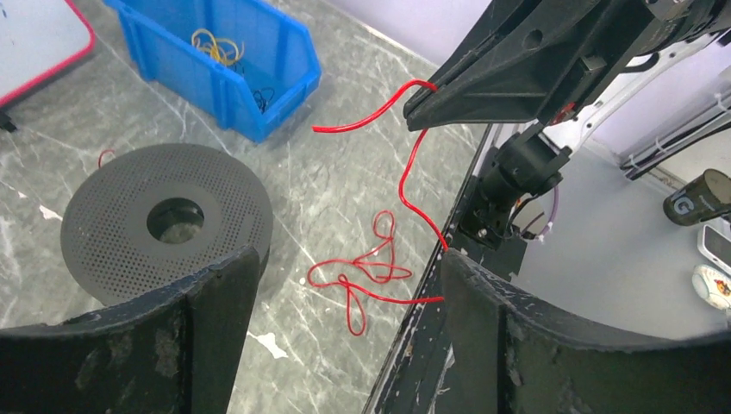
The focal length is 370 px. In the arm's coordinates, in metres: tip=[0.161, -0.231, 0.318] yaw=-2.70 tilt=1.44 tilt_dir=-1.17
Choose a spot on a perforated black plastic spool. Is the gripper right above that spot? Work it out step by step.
Perforated black plastic spool: pixel (122, 263)
Spot straight below the gripper: (281, 367)
Offset right in the picture: about -0.165 m
Offset up in the picture: about 0.075 m
Picture right, in the arm's axes = (cos(yaw), sin(yaw)) = (cos(-2.70), sin(-2.70)) = (-0.904, -0.427)
Picture up, in the arm's axes = (-sin(yaw), cos(yaw)) = (0.427, -0.904)
Move = offset right * picture right + offset up * picture up = -0.165 * (-0.904, -0.427) + 0.075 * (0.427, -0.904) = (0.181, 0.003) m
Target = tip + move = (0.161, -0.231) + (0.181, 0.003) = (0.342, -0.228) m
Distance to move = sqrt(0.181^2 + 0.003^2) = 0.181 m
Lined up (within 0.02 m)? 0.181 >= 0.02, so no
